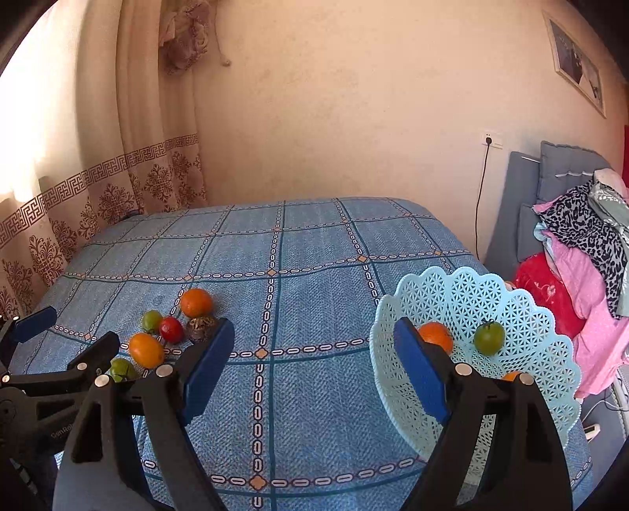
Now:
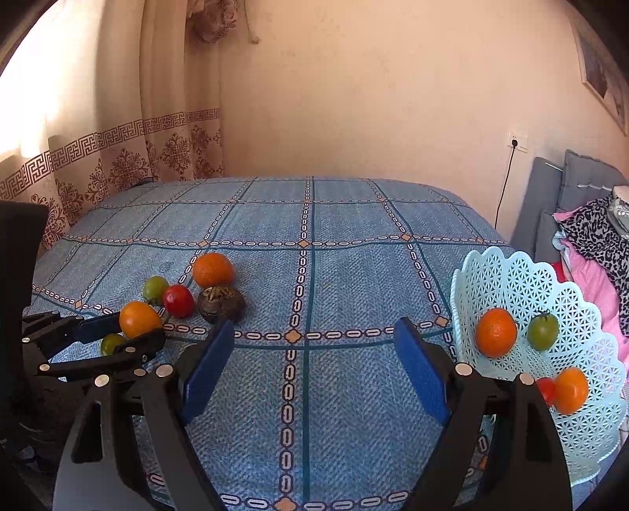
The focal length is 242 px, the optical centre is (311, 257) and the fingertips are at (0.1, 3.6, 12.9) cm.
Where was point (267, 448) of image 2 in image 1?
[244, 438]
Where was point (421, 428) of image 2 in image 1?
[362, 424]
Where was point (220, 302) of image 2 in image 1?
[203, 330]
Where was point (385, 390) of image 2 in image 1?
[333, 393]
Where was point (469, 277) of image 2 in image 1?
[405, 297]
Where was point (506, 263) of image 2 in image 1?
[449, 279]
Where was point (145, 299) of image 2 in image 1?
[144, 330]
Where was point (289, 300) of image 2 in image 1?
[259, 324]
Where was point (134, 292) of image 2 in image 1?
[134, 324]
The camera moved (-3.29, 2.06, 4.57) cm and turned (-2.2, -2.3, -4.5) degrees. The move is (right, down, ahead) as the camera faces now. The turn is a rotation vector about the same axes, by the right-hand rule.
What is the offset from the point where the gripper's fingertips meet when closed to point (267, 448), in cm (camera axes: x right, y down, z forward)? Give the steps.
Match in image 1: (244, 438)
Lens distortion: too large to triangulate
Depth by eye ≈ 11.0 cm
Right of the camera ≈ -2.6 cm
Down from the camera ≈ 11.4 cm
From the fingertips = (right, down, depth) − fingertips = (-2.6, 11.4, 11.0) − (0.1, 3.6, 12.9) = (-2.7, 7.8, -1.9) cm
Between the fingers? no
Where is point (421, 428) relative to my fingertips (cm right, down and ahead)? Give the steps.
Match in image 1: (362, 424)
Lens distortion: too large to triangulate
Depth by eye ≈ 11.3 cm
Right of the camera ≈ 7.0 cm
Down from the camera ≈ 10.8 cm
From the fingertips = (right, down, depth) − fingertips = (7.0, 10.8, 11.3) − (0.1, 3.6, 12.9) = (6.9, 7.2, -1.6) cm
Between the fingers? no
